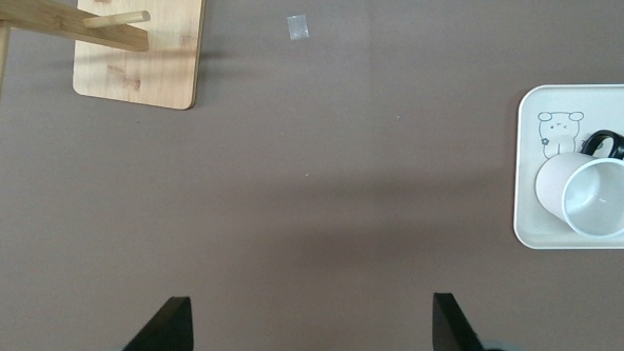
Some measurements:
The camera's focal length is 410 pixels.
Question: How far do I need to slide sideways to line up with the small pale scrap at column 298, row 30? Reply in plain English.
Answer: 4.4 cm to the left or so.

Question: To aim straight at the small pale scrap at column 298, row 30, how far up or down in the gripper's frame should the gripper travel? Reply in plain English.
Answer: Around 18.5 cm up, I think.

Question: Distance the end effector must still advance to draw even with the small pale scrap at column 298, row 30? Reply in plain English.
Answer: Around 38.2 cm forward.

